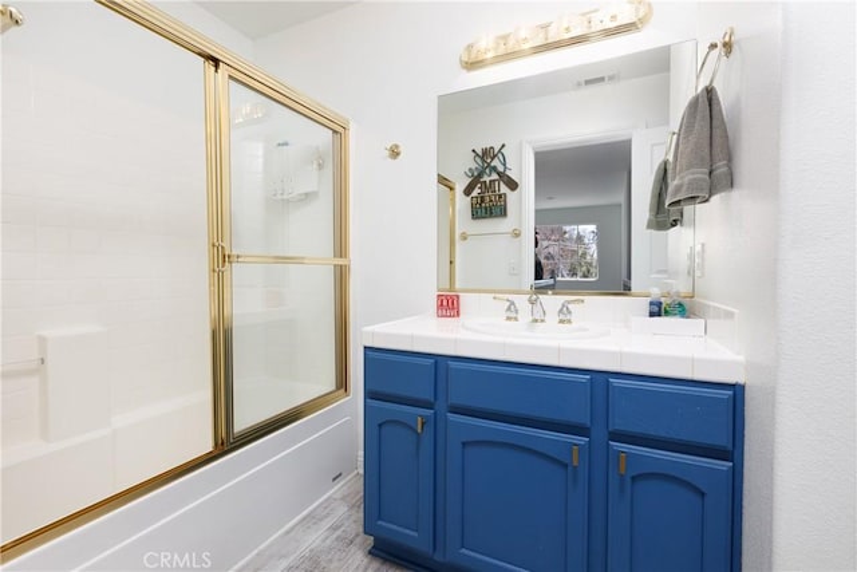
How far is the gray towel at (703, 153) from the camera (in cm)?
109.5
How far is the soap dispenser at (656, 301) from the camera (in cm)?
151.6
